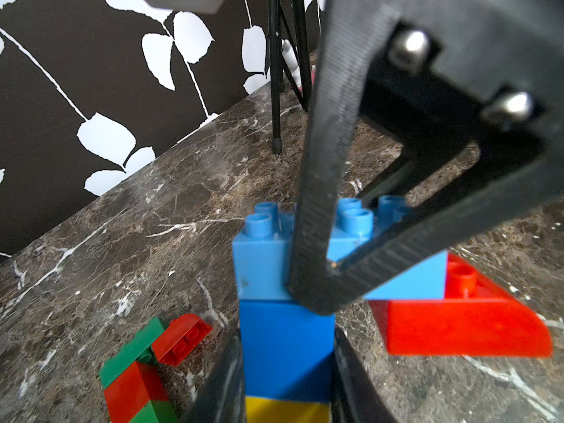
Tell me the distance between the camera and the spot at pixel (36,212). The distance from the camera to the spot at pixel (36,212) is 0.418 metres.
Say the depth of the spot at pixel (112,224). The z-distance from the camera to the spot at pixel (112,224) is 0.390 metres.
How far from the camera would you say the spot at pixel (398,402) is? The camera sees the spot at pixel (398,402) at a depth of 0.195 metres.
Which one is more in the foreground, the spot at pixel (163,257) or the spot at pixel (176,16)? Comparing the spot at pixel (163,257) with the spot at pixel (176,16), the nearer to the camera is the spot at pixel (163,257).
